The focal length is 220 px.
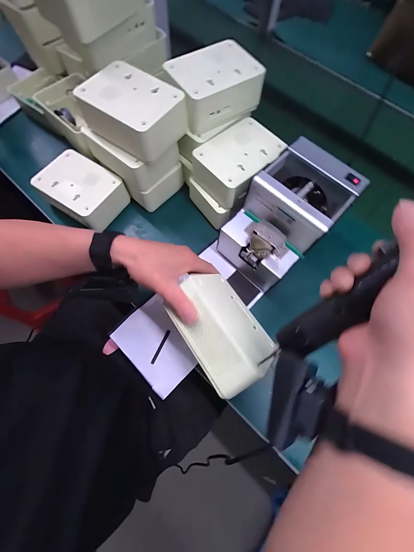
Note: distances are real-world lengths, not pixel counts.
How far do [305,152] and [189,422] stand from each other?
0.553m

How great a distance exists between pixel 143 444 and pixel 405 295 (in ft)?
1.414

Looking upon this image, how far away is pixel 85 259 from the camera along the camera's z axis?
0.280 metres

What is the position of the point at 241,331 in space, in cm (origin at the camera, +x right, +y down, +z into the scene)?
(4.3, 6.9, 27.5)

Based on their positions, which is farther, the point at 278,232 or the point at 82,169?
the point at 82,169

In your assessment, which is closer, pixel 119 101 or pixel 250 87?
pixel 119 101

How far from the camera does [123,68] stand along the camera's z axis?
34.3 cm

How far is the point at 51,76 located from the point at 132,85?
0.366 meters

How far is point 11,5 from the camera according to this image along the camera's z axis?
16.67 inches

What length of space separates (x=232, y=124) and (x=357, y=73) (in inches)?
32.74

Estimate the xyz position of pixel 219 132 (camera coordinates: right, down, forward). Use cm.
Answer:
(2.1, -25.1, 38.8)

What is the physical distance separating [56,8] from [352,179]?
19.00 inches

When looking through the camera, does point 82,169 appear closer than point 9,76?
Yes

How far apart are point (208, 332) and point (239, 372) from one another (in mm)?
52

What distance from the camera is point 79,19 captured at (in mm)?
308

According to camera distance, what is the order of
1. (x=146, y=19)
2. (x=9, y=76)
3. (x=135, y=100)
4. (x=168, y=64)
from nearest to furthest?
1. (x=135, y=100)
2. (x=168, y=64)
3. (x=146, y=19)
4. (x=9, y=76)

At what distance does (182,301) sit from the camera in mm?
255

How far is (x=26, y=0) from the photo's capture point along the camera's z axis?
0.390 metres

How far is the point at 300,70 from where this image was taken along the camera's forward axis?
638 mm

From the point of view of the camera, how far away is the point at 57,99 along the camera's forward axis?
43.6cm

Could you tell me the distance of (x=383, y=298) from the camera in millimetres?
158

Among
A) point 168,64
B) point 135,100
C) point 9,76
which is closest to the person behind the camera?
point 135,100

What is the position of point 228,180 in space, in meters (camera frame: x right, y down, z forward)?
(0.033, -0.151, 0.351)
